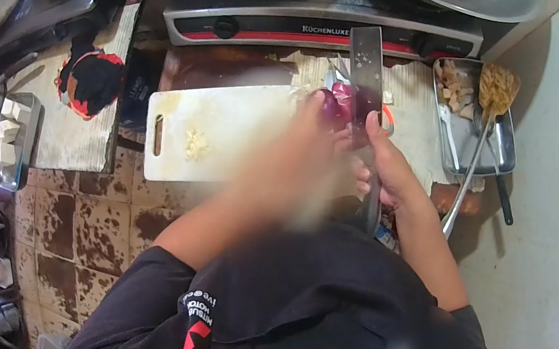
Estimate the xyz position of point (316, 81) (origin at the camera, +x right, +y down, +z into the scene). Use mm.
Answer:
(76, -193, 598)

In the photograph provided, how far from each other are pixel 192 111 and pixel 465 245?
86.8 centimetres

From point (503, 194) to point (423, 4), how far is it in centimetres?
42.7

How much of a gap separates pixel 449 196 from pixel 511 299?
0.330 metres

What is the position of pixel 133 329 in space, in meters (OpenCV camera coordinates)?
(-0.106, 0.114, 0.177)

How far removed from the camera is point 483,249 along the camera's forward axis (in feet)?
2.311

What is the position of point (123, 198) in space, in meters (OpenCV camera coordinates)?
(-0.801, 0.128, 1.389)

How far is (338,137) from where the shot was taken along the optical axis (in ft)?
1.353

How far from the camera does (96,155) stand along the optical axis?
56.4 cm

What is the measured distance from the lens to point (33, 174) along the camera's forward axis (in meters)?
1.528

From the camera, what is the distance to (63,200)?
4.856ft

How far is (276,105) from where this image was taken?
23.40 inches

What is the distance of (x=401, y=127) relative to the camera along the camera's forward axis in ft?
1.910

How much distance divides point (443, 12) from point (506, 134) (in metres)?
0.311

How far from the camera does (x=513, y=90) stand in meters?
0.502

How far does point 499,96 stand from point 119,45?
2.901ft

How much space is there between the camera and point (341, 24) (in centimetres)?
54.9

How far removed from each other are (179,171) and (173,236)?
296 millimetres
